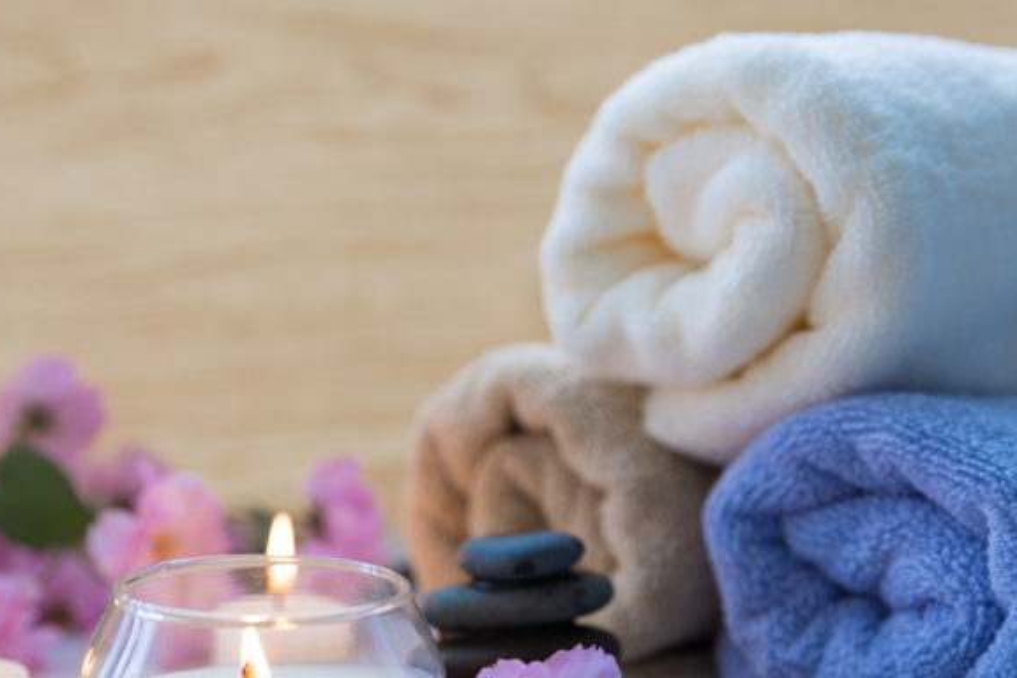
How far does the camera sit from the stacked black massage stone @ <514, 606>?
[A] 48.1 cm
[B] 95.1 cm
[A]
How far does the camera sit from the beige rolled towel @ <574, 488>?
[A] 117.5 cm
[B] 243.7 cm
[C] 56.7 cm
[C]
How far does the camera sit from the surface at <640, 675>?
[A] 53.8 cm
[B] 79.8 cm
[A]
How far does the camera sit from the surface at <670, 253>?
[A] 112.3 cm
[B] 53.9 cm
[B]
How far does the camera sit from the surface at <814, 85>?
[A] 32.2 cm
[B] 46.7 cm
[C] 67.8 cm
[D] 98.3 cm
[B]
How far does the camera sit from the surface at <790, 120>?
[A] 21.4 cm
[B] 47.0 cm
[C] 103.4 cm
[B]
